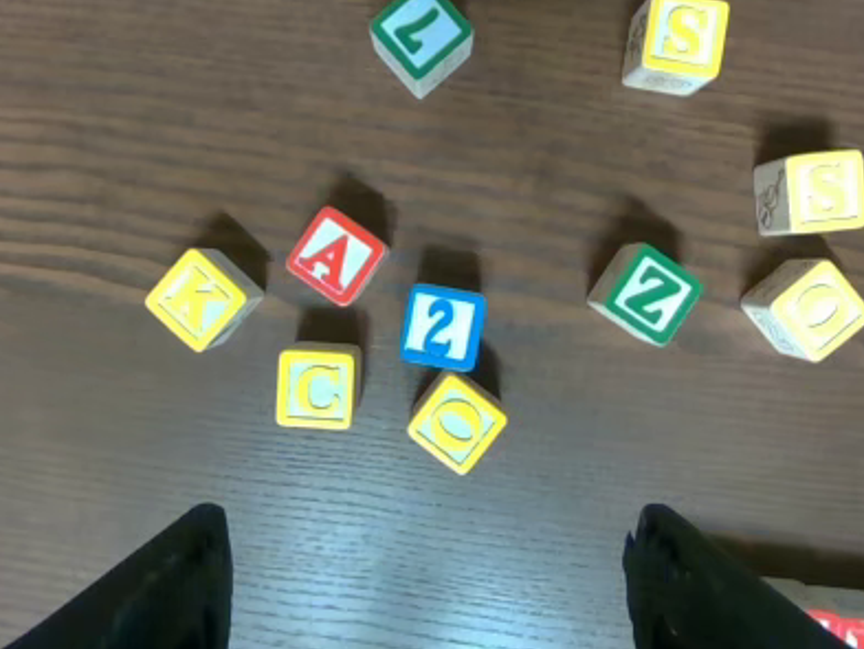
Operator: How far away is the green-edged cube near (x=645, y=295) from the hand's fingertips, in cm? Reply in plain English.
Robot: From the fingertips, the distance to the green-edged cube near (x=645, y=295) comes to 20.3 cm.
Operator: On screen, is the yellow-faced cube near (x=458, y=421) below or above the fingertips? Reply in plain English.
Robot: In the image, the yellow-faced cube near (x=458, y=421) is above the fingertips.
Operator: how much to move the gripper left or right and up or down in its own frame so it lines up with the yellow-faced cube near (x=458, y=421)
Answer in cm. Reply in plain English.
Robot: The sideways and vertical offset from the gripper's axis to the yellow-faced cube near (x=458, y=421) is 1.4 cm right and 9.5 cm down.
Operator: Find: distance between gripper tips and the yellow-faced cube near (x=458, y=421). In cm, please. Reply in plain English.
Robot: Distance from the claw tips to the yellow-faced cube near (x=458, y=421) is estimated at 18.5 cm.
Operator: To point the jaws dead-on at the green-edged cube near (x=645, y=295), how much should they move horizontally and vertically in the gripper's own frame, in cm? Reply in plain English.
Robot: The alignment correction needed for the green-edged cube near (x=645, y=295) in the gripper's own frame is 8.6 cm right and 5.0 cm down.
